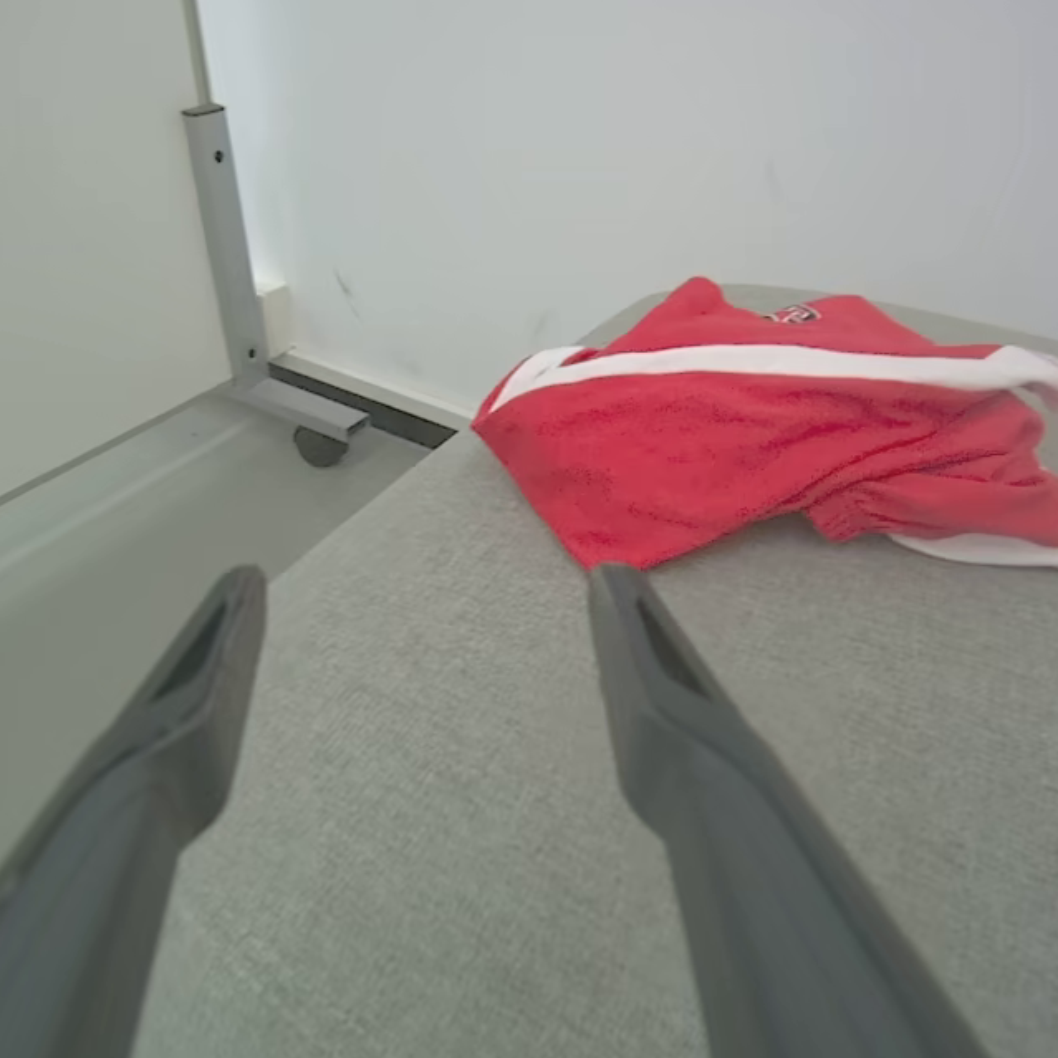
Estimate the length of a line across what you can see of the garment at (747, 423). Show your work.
Actual span ~ 18.9 cm
Edges: (474, 423), (1045, 423)
Span in the image = 1045 - 474 = 571 px
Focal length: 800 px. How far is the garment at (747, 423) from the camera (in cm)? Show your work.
Depth = focal length * actual span / span in the image = 800 * 18.9 / 571 = 26.5 cm
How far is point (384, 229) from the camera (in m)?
0.82
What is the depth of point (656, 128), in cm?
62.5
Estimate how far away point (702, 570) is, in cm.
26.9
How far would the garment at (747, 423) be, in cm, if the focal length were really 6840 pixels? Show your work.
Depth = focal length * actual span / span in the image = 6840 * 18.9 / 571 = 226.4 cm
